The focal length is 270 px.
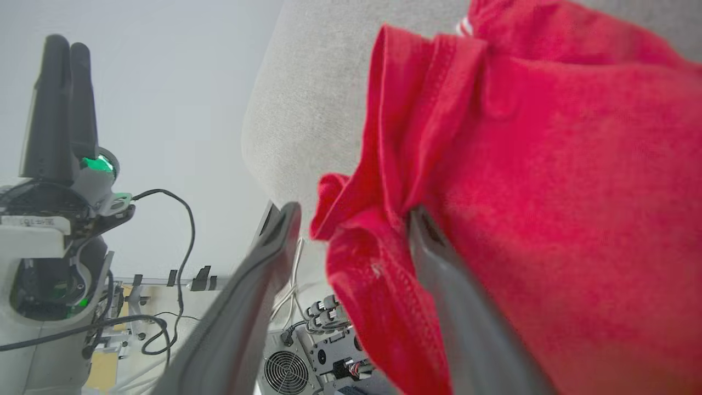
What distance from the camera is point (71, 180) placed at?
0.165m

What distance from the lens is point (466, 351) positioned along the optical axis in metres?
0.062

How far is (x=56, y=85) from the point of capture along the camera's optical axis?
0.501 ft

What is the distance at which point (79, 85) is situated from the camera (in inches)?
6.40

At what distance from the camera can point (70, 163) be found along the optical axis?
163mm

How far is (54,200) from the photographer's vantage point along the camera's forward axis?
0.159 meters

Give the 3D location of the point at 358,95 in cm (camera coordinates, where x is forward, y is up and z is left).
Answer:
(20.4, 7.5, -0.7)

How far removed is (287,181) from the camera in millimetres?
261

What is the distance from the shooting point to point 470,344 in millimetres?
62

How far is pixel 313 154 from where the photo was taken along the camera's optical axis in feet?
0.774
